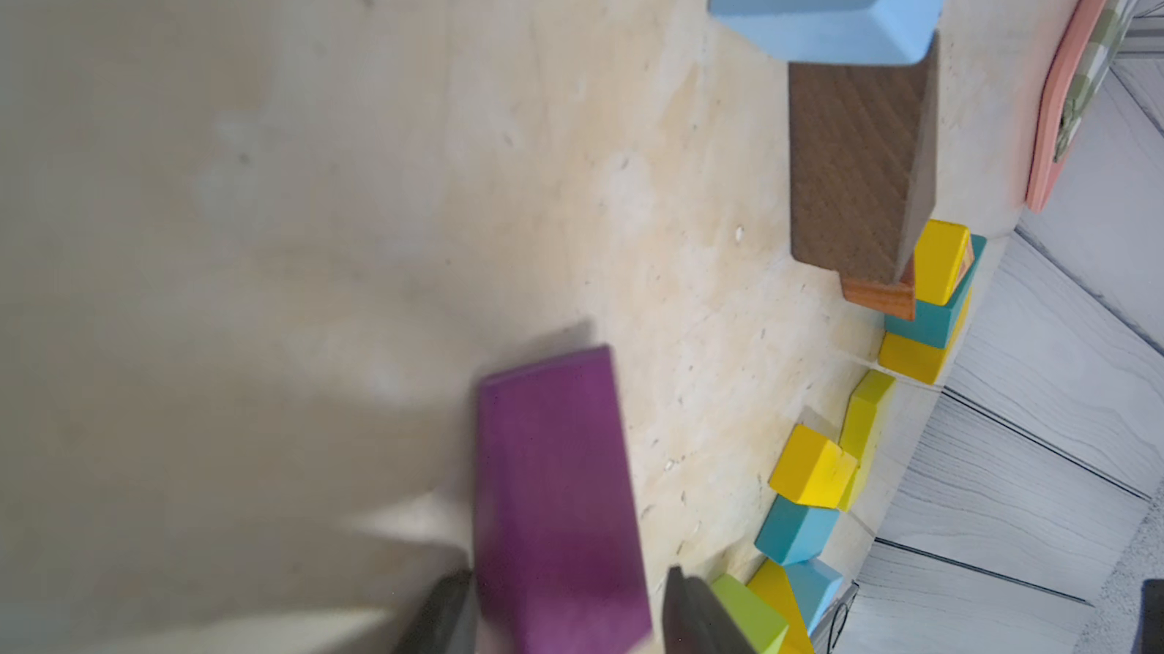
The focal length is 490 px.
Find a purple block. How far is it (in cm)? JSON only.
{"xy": [561, 577], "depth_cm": 8.5}
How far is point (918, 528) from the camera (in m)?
0.664
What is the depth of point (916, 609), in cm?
67.1
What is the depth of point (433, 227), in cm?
6.6
